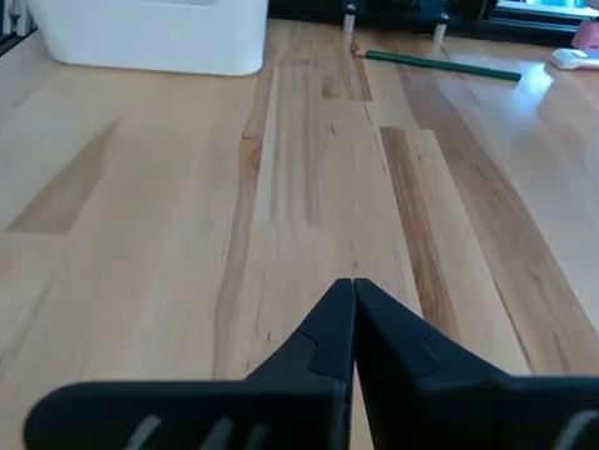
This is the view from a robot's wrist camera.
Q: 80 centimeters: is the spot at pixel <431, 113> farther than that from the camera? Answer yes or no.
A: no
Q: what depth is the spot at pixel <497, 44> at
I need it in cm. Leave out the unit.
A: 47.3
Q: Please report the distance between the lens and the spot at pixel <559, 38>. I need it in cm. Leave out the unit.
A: 47.3
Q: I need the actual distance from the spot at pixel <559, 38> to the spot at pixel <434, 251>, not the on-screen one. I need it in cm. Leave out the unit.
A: 42.1
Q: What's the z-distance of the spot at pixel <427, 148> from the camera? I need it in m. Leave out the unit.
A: 0.301
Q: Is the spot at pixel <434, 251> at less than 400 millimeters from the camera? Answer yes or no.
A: yes
